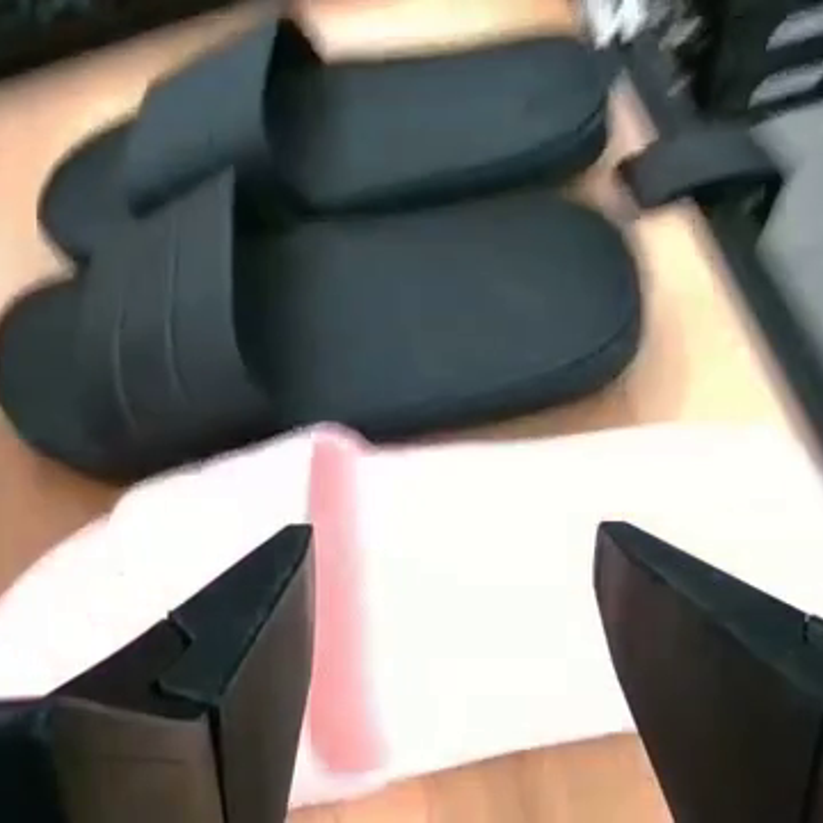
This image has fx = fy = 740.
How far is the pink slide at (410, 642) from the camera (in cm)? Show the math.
True size ≈ 9.3 cm
Opposite edges: (362, 445), (441, 769)
Size in pixels = sqrt((441 - 362)^2 + (769 - 445)^2) = 333 px
Distance from the camera = focal length * true size / size in pixels = 740 * 9.3 / 333 = 20.7 cm
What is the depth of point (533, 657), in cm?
19.0
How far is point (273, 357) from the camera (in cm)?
25.7
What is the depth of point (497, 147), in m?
0.274
